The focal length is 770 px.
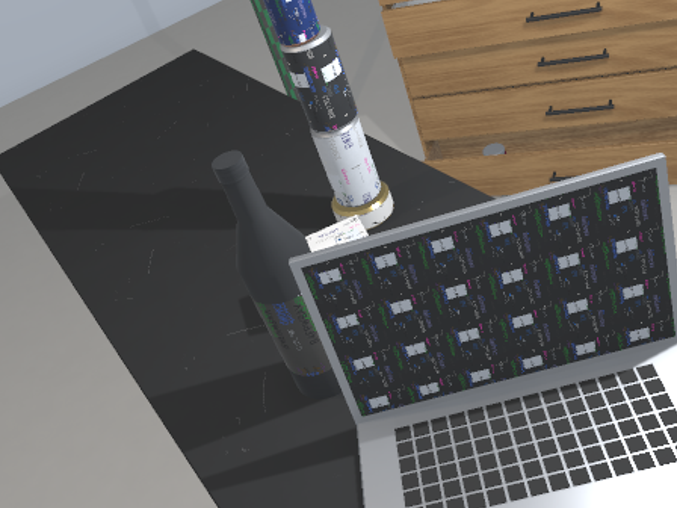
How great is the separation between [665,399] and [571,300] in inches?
4.93

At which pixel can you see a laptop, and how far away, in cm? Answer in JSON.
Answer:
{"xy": [535, 404], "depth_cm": 75.6}

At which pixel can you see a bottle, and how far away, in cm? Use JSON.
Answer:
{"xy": [275, 278], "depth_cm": 75.8}

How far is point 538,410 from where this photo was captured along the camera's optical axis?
2.461ft

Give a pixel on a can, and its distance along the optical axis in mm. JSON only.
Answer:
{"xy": [321, 82], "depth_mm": 952}

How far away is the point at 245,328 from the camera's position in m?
1.002

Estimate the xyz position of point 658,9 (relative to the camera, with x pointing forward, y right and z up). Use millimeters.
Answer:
(1673, 699, 534)

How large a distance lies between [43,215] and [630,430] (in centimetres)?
110.4

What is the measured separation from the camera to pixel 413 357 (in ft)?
2.509

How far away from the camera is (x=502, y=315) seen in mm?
740

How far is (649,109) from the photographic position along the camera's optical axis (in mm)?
1885

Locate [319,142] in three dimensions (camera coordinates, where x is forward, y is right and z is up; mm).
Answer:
(1014, -25, 145)

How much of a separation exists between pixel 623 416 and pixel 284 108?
3.053 feet

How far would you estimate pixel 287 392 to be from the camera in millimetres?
893

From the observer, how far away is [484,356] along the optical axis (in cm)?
76.5

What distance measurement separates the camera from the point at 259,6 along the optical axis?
2.165 m
